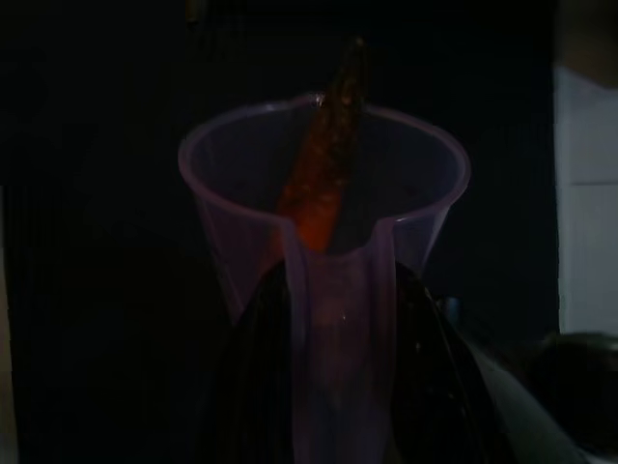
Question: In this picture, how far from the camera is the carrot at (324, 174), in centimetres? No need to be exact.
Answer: about 16 centimetres

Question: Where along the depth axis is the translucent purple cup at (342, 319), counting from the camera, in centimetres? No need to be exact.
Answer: about 9 centimetres

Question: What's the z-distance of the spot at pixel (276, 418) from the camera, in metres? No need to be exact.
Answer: about 0.07 metres

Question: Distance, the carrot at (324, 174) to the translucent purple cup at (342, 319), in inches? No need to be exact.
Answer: about 3 inches

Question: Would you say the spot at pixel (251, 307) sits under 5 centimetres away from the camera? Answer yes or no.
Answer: no

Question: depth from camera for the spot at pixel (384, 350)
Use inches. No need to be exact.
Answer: about 3 inches

